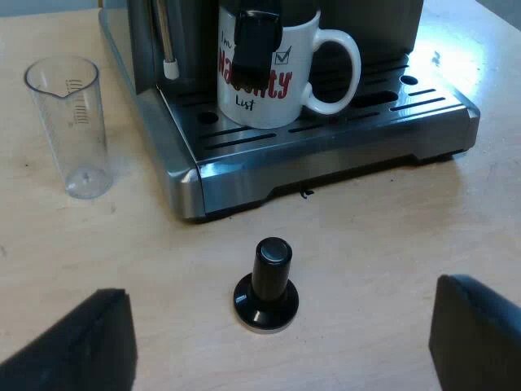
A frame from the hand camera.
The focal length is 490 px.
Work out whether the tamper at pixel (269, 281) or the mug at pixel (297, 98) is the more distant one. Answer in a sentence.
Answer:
Between the tamper at pixel (269, 281) and the mug at pixel (297, 98), the one lying at greater depth is the mug.
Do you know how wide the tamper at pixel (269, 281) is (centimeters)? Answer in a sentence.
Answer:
Measured across, the tamper at pixel (269, 281) comes to 4.3 centimeters.
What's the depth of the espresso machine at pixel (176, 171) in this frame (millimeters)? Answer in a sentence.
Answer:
The estimated depth of the espresso machine at pixel (176, 171) from the camera is 394 millimeters.
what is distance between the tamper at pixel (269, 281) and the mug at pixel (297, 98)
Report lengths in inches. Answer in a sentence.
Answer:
The tamper at pixel (269, 281) and the mug at pixel (297, 98) are 6.8 inches apart.
